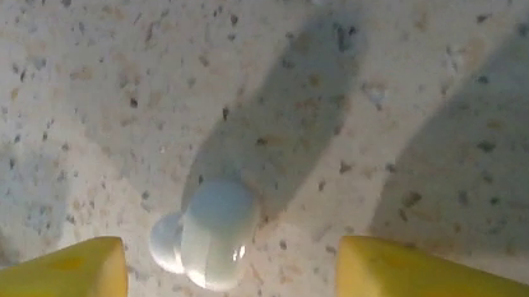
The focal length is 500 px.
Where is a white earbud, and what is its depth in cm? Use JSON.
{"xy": [200, 244], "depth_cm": 9.7}
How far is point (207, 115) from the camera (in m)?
0.102
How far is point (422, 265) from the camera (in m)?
0.076
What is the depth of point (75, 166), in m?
0.122
